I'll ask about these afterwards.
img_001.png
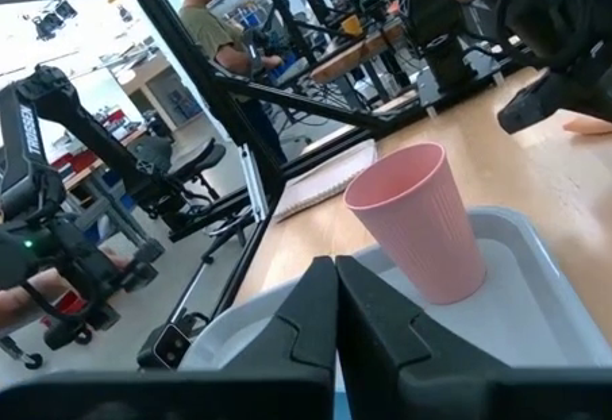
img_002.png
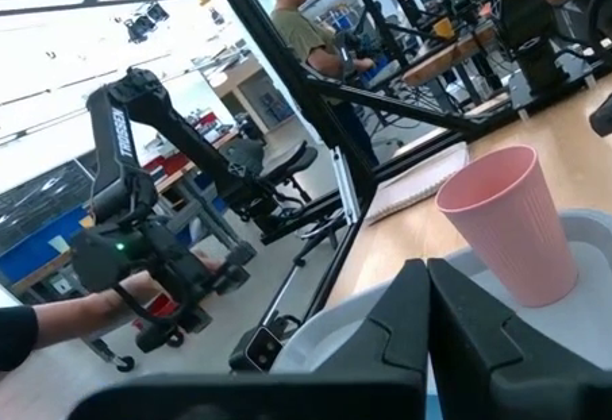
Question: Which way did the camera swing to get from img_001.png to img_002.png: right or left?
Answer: left

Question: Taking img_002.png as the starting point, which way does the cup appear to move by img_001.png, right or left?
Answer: left

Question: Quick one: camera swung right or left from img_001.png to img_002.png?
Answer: left

